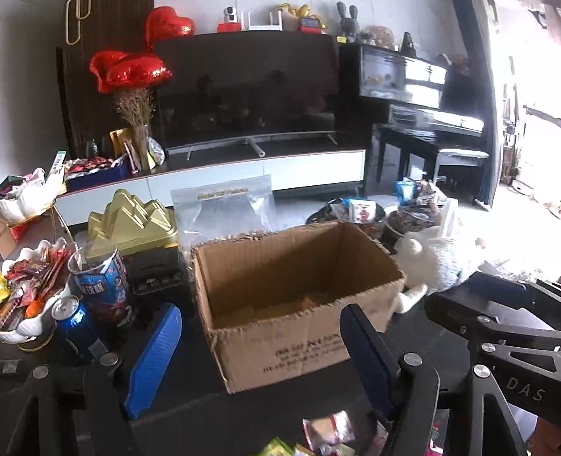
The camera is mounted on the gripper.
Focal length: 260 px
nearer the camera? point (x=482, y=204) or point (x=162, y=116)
Point (x=162, y=116)
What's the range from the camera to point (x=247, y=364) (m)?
About 0.27 m
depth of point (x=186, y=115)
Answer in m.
About 1.42 m
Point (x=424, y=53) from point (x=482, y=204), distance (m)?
About 1.41 m
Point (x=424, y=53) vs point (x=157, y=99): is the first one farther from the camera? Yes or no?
Yes
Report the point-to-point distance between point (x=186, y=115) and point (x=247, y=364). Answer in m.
About 1.52 m
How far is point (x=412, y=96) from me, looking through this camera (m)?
About 1.63 m
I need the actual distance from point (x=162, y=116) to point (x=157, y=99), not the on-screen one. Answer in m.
About 0.12 m
